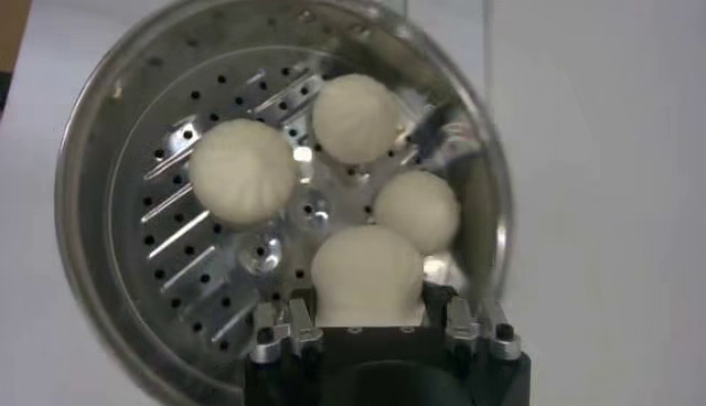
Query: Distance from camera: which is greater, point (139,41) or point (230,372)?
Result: point (230,372)
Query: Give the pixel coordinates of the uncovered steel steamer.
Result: (105,142)
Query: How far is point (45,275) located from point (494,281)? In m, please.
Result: 0.417
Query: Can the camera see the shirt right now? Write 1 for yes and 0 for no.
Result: 0
